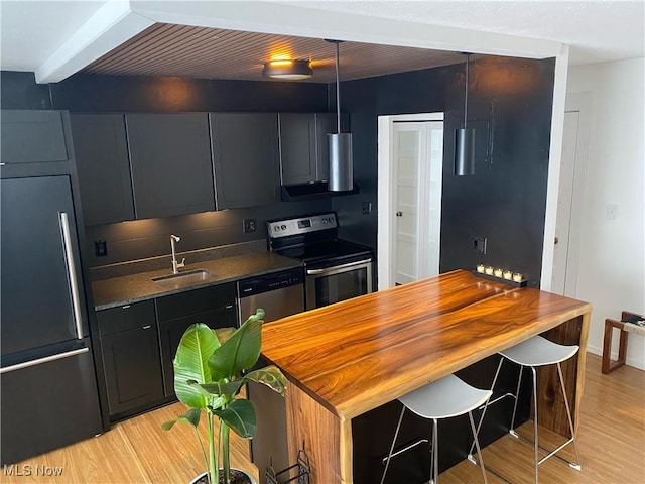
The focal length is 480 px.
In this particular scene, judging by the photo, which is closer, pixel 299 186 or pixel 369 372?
pixel 369 372

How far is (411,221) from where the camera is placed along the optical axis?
520 cm

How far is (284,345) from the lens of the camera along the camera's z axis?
2268 mm

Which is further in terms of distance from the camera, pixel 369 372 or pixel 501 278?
pixel 501 278

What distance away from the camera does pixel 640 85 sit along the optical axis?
136 inches

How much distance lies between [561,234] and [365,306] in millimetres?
2305

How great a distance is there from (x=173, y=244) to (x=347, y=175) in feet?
6.26

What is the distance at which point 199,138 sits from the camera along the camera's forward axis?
362 cm

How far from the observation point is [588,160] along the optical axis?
151 inches

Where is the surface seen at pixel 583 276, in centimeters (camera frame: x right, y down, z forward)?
(220, 29, 402)

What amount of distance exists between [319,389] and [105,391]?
198cm

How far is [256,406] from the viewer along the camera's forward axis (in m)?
2.41

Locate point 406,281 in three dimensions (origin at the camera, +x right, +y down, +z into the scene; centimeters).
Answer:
(96, 46, 546)

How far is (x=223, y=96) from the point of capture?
3.97 metres

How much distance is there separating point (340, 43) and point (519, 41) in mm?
925

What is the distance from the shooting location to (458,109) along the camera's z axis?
136 inches

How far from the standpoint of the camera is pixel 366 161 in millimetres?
4410

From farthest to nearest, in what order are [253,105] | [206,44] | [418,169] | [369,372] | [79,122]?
[418,169] → [253,105] → [79,122] → [206,44] → [369,372]

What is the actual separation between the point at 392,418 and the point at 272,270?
5.60ft

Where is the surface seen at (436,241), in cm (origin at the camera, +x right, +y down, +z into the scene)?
(118, -1, 494)

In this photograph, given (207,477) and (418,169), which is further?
(418,169)

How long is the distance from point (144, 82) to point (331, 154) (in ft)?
6.32

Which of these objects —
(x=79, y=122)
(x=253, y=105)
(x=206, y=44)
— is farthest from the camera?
(x=253, y=105)
